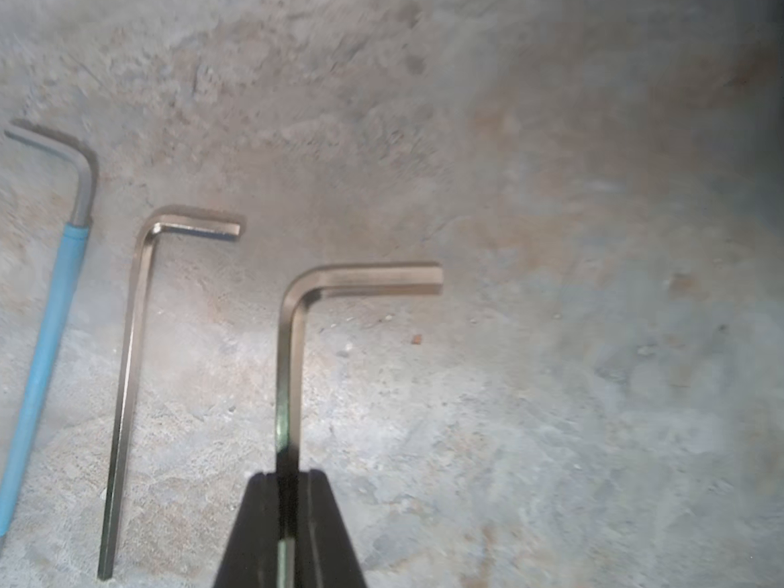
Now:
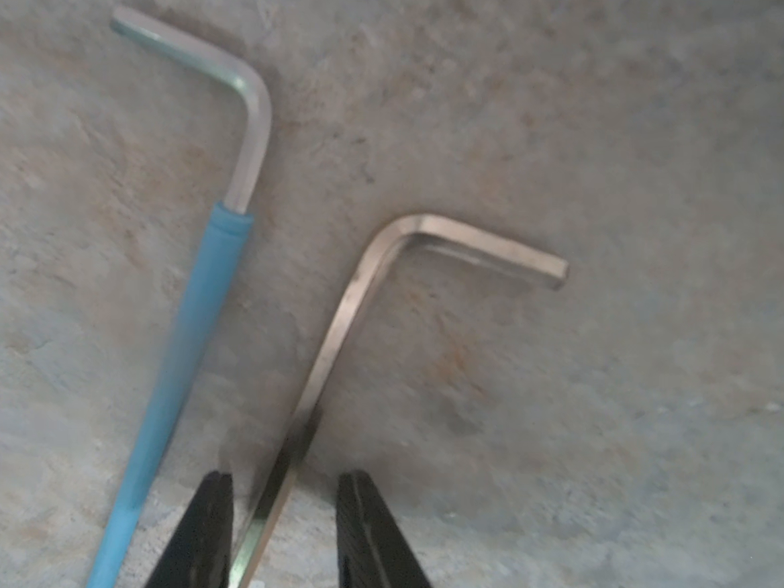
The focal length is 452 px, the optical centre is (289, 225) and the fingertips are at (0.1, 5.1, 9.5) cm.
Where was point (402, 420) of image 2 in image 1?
[191, 348]
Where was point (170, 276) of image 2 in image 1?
[46, 269]
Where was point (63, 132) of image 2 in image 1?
out of view
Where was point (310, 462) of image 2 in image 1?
[142, 384]
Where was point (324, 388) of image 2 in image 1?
[141, 331]
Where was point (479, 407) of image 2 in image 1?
[234, 335]
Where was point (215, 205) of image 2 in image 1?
[67, 224]
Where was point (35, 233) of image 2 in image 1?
out of view
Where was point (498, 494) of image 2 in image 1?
[257, 392]
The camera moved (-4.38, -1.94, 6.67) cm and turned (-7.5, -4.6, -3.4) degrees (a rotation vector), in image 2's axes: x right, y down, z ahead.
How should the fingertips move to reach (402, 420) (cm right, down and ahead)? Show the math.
In image 1: (191, 348)
Lens distortion: small
With the camera's turn undone = (191, 348) rotated by (7.5, 4.6, 3.4) degrees = (225, 280)
Shift in x = 225 - 402 = -177 px
Pixels from centre = 225 - 289 = -64 px
Depth = (focal length * move right - pixels from centre * move ahead) / shift = (452 * (-4.38) - (-64) * 6.67) / (-177) = (-1979.76 - (-426.88)) / (-177) = -1552.88 / (-177) = 8.8 cm
Right of the camera: about 2.2 cm
Down from the camera: about 3.5 cm
Offset = (right, down, depth) - fingertips = (2.2, 3.5, 8.8) - (0.1, 5.1, 9.5) = (2.1, -1.6, -0.7) cm
Between the fingers? maybe
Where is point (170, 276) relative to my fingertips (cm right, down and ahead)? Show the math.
In image 1: (46, 269)
Lens distortion: small
With the camera's turn undone = (46, 269) rotated by (7.5, 4.6, 3.4) degrees = (91, 196)
Shift in y = 196 - 276 = -80 px
Pixels from centre = 196 - 225 = -29 px
Depth = (focal length * move down - pixels from centre * move ahead) / shift = (452 * (-1.94) - (-29) * 6.67) / (-80) = (-876.88 - (-193.43)) / (-80) = -683.45 / (-80) = 8.5 cm
Right of the camera = (x - centre x) * depth / focal length = (170 - 289) * 8.5 / 452 = -2.2 cm
Down from the camera = (y - centre y) * depth / focal length = (276 - 225) * 8.5 / 452 = 1.0 cm
Offset = (right, down, depth) - fingertips = (-2.2, 1.0, 8.5) - (0.1, 5.1, 9.5) = (-2.3, -4.1, -1.0) cm
Between the fingers? no
